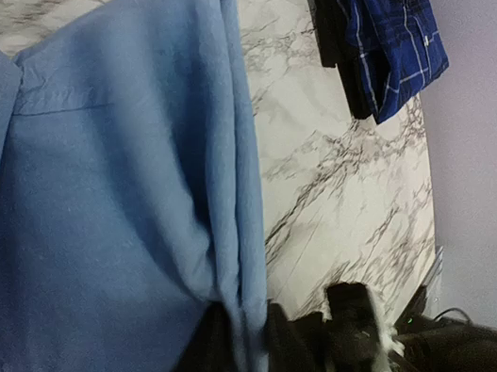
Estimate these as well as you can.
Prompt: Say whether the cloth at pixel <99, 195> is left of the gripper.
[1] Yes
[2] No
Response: [1]

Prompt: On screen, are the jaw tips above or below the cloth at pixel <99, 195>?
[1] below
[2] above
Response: [1]

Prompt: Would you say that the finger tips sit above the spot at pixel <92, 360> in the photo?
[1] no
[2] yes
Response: [2]

